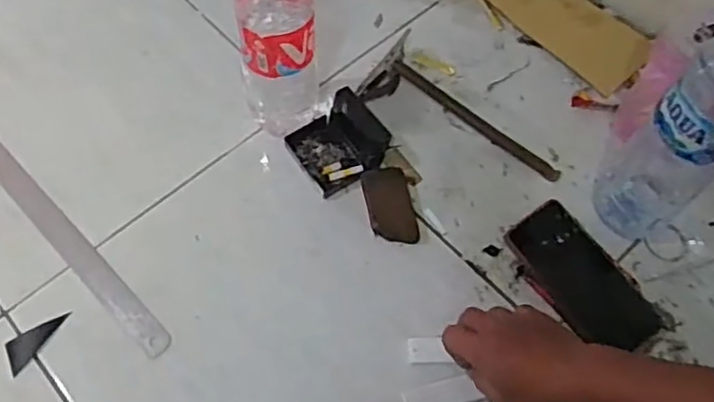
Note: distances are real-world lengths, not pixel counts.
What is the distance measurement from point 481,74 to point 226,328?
0.456 m

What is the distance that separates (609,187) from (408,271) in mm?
257

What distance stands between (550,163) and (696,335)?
9.57 inches

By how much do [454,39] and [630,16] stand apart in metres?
0.231

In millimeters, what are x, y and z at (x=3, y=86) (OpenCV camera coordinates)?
(-448, -145, 847)

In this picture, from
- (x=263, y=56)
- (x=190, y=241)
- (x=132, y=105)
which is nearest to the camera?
(x=263, y=56)

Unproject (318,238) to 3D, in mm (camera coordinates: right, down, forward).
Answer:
(-44, 41, 775)

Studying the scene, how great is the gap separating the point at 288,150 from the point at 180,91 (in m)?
0.167

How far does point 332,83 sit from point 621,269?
1.359 ft

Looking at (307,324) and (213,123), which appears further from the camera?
(213,123)

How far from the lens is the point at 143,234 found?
76.3 centimetres

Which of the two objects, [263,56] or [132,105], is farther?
[132,105]

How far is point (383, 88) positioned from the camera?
2.745ft

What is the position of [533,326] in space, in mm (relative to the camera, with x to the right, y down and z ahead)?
(153, 108, 615)

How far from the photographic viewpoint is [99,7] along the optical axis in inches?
35.86

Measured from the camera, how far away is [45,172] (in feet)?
2.595

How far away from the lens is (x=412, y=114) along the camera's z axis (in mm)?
857

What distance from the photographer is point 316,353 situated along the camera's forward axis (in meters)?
0.726

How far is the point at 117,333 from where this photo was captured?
717 millimetres

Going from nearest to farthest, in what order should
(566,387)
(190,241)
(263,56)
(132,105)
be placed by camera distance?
(566,387)
(263,56)
(190,241)
(132,105)

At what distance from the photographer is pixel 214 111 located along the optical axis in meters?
0.842

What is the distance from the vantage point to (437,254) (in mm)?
775
